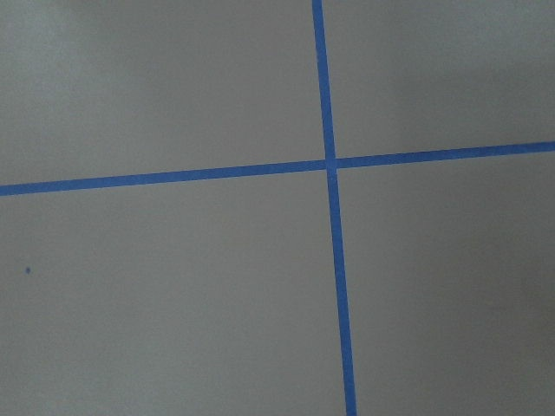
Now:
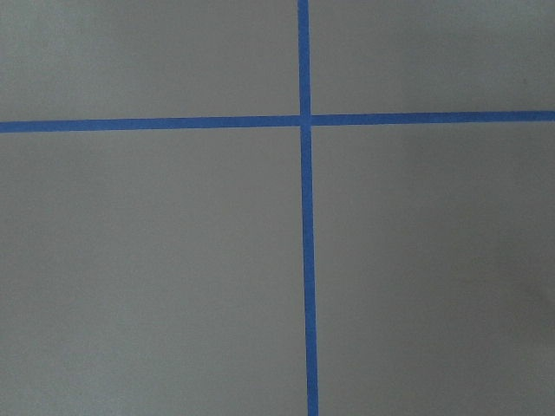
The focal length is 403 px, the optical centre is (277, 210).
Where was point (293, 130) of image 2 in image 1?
[320, 173]
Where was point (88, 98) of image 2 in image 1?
[127, 155]
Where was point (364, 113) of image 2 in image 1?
[385, 154]
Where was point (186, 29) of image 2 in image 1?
[214, 86]
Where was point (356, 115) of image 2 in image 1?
[378, 156]
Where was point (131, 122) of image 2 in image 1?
[168, 175]
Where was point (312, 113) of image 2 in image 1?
[337, 157]
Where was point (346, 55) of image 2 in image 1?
[365, 101]
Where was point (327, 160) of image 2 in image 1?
[353, 200]
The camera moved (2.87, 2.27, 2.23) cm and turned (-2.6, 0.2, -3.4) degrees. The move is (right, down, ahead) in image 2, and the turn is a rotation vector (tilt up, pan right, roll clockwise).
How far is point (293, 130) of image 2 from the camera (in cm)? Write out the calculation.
In image 1: (320, 173)
Lens distortion: small
Without the rotation = (320, 173) rotated by (2.6, -0.2, 3.4) degrees = (321, 157)
Shift in x = 321 − 293 = 28 px
Pixels from centre = 321 − 277 = 44 px
Depth = (focal length × move right − pixels from centre × move ahead) / shift = (403 × 2.87 − 44 × 2.23) / 28 = (1156.61 − 98.12) / 28 = 1058.49 / 28 = 37.8 cm
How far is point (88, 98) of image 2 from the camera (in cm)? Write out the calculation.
In image 1: (127, 155)
Lens distortion: small
Without the rotation = (127, 155) rotated by (2.6, -0.2, 3.4) degrees = (128, 127)
Shift in x = 128 − 88 = 40 px
Pixels from centre = 128 − 277 = -149 px
Depth = (focal length × move right − pixels from centre × move ahead) / shift = (403 × 2.87 − (-149) × 2.23) / 40 = (1156.61 − (-332.27)) / 40 = 1488.88 / 40 = 37.2 cm
